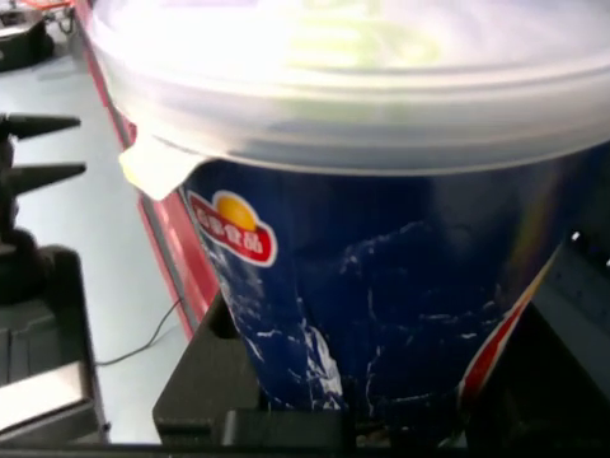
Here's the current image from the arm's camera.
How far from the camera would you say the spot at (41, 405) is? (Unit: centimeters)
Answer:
Maybe 46.5 centimeters.
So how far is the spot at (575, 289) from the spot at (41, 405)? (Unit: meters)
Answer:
My estimate is 0.557 meters.
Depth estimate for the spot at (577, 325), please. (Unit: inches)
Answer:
14.3 inches, roughly.
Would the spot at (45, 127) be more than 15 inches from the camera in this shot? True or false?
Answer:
true
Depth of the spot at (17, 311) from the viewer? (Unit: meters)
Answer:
It's roughly 0.543 meters from the lens.
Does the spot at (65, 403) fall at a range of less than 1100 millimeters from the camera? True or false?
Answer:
true
